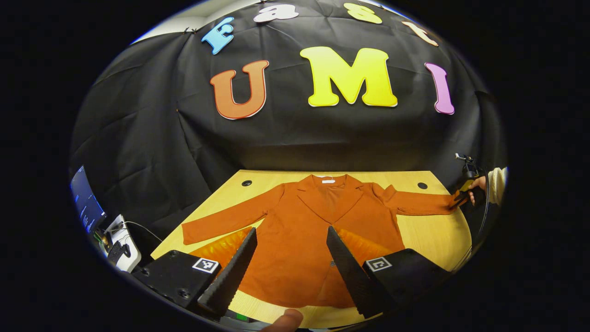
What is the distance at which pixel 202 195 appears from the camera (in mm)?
811

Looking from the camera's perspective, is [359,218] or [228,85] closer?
[359,218]

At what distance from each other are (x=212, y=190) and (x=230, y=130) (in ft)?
1.600

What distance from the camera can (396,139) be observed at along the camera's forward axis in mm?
483

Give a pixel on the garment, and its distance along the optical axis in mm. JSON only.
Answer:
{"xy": [313, 231], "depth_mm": 375}

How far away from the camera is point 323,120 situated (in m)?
0.520

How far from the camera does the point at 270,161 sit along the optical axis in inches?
28.06

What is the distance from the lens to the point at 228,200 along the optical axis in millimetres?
574

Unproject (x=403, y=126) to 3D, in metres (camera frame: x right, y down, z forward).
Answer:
(0.430, -0.192, 0.436)

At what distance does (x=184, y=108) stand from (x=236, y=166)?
51.1 cm

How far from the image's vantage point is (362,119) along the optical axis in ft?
1.562

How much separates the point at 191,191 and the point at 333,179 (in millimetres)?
835

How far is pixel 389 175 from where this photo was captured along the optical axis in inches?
22.12

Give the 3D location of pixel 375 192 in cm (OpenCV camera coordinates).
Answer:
(29.2, 9.0, 46.1)

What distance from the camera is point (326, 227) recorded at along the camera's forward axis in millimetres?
380

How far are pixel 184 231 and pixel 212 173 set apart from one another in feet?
1.625

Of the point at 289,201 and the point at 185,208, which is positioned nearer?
the point at 289,201

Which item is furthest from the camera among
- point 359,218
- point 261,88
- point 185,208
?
point 185,208
